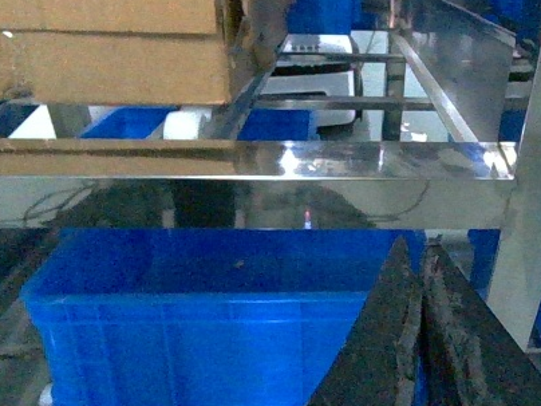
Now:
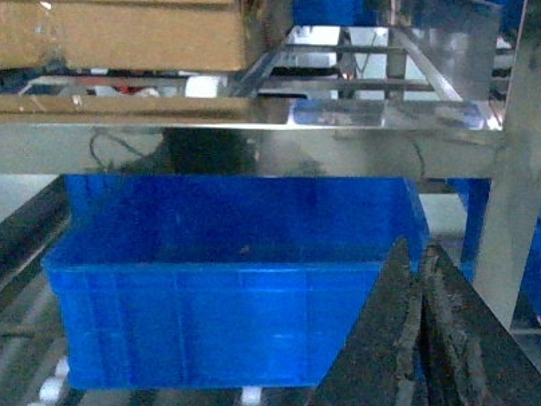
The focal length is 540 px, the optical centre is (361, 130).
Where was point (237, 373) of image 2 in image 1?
[229, 403]
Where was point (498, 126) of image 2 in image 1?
[509, 175]
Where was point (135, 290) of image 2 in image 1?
[120, 321]
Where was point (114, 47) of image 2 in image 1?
[86, 80]
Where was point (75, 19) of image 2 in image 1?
[42, 50]
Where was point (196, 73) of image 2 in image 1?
[176, 107]
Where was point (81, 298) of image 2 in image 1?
[63, 329]
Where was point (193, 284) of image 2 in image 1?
[181, 315]
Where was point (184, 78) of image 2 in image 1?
[163, 109]
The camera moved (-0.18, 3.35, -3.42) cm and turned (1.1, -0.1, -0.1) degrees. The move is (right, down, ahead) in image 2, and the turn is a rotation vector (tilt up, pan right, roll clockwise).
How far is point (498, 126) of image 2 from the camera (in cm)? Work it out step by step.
Same point in image 1: (509, 175)
Lens distortion: small
Without the rotation = (509, 175) rotated by (-1.1, 0.1, 0.1) degrees = (510, 186)
Shift in y = 186 - 126 = 60 px
Pixels from centre = 186 - 130 = 56 px
Depth = (focal length * move down - pixels from centre * move ahead) / shift = (540 * 3.35 - 56 * (-3.42)) / 60 = (1809 - (-191.52)) / 60 = 2000.52 / 60 = 33.3 cm
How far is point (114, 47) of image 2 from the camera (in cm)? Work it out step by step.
Same point in image 1: (86, 80)
Lens distortion: small
Without the rotation = (86, 80) rotated by (-1.1, 0.1, 0.1) degrees = (88, 90)
Shift in y = 90 - 47 = 43 px
Pixels from centre = 90 - 130 = -40 px
Depth = (focal length * move down - pixels from centre * move ahead) / shift = (540 * 3.35 - (-40) * (-3.42)) / 43 = (1809 - 136.8) / 43 = 1672.2 / 43 = 38.9 cm
